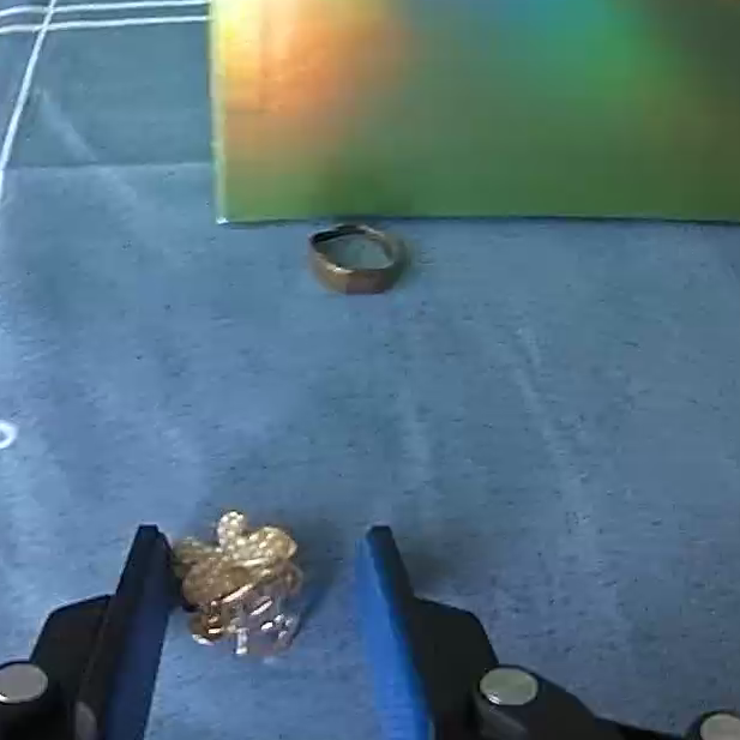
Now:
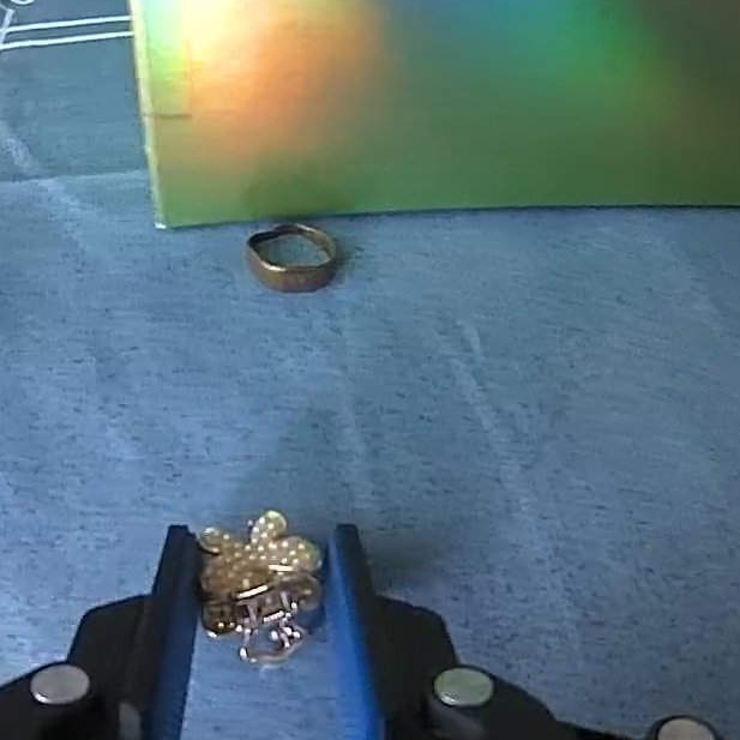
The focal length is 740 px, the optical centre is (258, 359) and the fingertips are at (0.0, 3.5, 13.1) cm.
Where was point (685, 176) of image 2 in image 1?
[730, 194]
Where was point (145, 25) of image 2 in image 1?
[224, 15]
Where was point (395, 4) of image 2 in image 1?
[459, 6]
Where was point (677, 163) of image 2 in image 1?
[722, 180]
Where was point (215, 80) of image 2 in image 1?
[287, 75]
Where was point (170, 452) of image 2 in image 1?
[235, 455]
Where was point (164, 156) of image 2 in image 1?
[233, 149]
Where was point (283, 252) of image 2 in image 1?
[346, 253]
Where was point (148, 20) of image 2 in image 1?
[227, 11]
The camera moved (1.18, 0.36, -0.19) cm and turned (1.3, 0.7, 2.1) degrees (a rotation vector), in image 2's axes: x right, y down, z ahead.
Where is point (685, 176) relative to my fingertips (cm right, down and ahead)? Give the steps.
Match in image 1: (730, 194)
Lens distortion: too large to triangulate
Depth ≈ 17.6 cm
Right of the camera ≈ 11.9 cm
Down from the camera ≈ -5.1 cm
From the fingertips = (right, down, depth) - fingertips = (11.9, -5.1, 17.6) - (0.0, 3.5, 13.1) = (11.9, -8.6, 4.5) cm
Would closing now pinch that exact spot? no
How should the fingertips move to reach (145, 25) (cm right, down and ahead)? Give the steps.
Match in image 1: (224, 15)
Lens distortion: too large to triangulate
Depth ≈ 13.1 cm
Right of the camera ≈ -2.2 cm
Down from the camera ≈ -6.4 cm
From the fingertips = (right, down, depth) - fingertips = (-2.2, -6.4, 13.1) - (0.0, 3.5, 13.1) = (-2.2, -9.9, 0.0) cm
Would closing now pinch that exact spot? no
